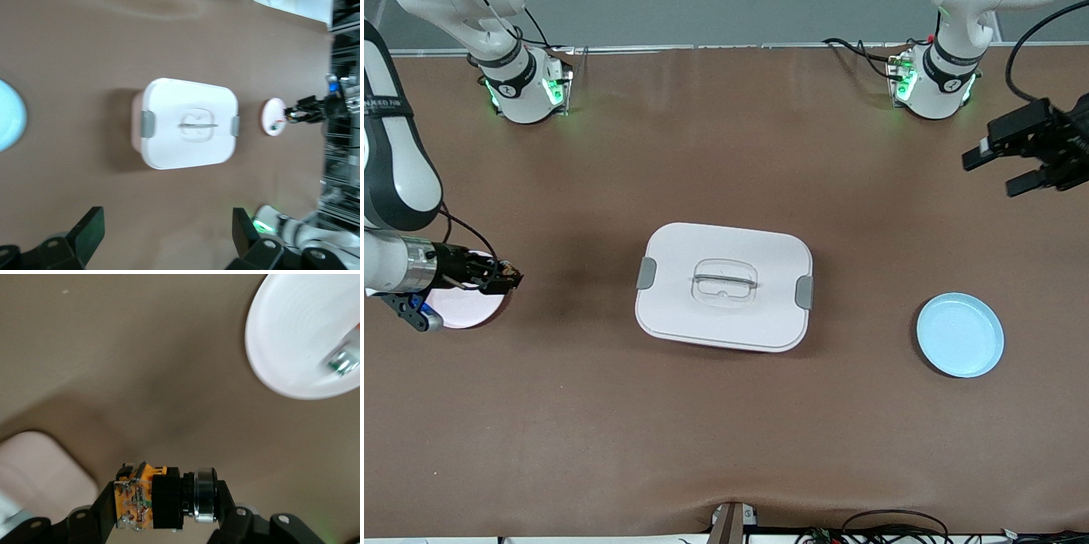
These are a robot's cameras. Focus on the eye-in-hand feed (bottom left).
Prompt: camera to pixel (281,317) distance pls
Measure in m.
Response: 0.259

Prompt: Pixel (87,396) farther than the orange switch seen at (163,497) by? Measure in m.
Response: 0.210

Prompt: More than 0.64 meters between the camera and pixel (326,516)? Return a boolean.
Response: false

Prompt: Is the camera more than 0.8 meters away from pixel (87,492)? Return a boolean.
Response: false

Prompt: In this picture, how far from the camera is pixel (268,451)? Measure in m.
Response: 0.367

